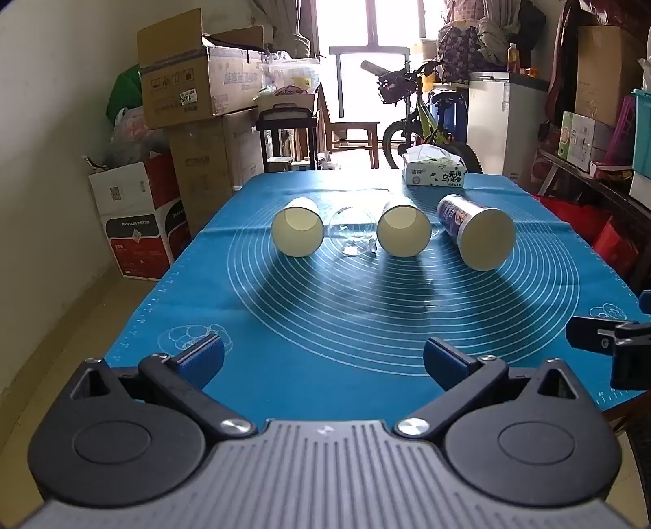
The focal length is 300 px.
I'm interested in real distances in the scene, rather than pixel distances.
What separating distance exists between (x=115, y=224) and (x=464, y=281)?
1.257 meters

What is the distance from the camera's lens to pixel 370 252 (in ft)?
1.293

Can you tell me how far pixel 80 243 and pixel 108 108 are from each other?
59.4cm

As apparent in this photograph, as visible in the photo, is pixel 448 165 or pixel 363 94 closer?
pixel 448 165

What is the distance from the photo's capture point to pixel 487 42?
1325 mm

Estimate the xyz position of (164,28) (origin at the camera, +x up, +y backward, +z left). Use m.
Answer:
(0.703, -0.592, 0.481)

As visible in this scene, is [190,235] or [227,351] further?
[190,235]

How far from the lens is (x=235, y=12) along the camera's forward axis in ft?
4.300

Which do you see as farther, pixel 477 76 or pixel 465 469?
pixel 477 76

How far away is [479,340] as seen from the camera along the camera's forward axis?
0.251m

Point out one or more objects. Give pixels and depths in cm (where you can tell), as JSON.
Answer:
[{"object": "tissue box", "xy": [434, 171], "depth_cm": 59.4}, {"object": "blue mat", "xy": [326, 309], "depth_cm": 30.6}, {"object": "bicycle", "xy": [423, 118], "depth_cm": 135.5}, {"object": "glass", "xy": [352, 231]}, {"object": "white cabinet", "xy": [501, 122], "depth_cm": 129.0}]

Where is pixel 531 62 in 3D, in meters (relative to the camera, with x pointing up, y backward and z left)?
(1.469, -1.433, -1.479)

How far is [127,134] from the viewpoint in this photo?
34.77 inches

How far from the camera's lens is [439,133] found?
3.701ft

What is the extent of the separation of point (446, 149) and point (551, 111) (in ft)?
2.194

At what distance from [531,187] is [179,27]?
1.596 m

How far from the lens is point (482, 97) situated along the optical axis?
1.459 metres

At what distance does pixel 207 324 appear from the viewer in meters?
0.293
